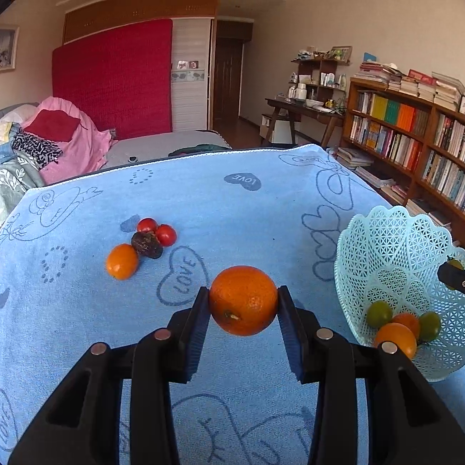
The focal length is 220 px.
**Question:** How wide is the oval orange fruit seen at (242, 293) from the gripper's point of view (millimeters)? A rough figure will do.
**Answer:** 35 mm

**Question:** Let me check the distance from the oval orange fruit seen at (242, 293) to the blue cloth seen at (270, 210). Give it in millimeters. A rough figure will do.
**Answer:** 241 mm

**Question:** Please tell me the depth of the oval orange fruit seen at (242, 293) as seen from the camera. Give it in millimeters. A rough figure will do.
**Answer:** 105 mm

